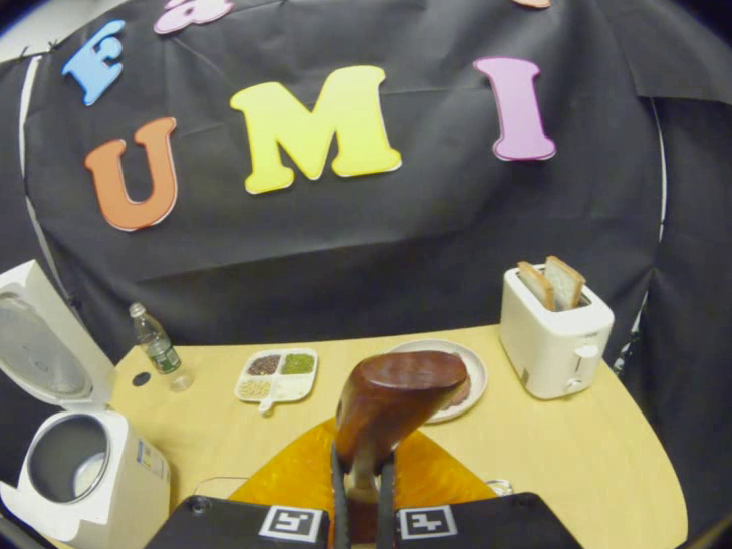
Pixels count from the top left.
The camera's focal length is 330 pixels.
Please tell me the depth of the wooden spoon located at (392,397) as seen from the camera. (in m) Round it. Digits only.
0.07
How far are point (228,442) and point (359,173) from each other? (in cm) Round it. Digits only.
68
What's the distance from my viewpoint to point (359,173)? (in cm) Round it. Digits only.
71
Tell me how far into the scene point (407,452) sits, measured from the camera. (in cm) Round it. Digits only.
10
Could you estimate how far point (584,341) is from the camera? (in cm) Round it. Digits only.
37
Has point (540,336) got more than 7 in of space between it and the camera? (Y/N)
Y.
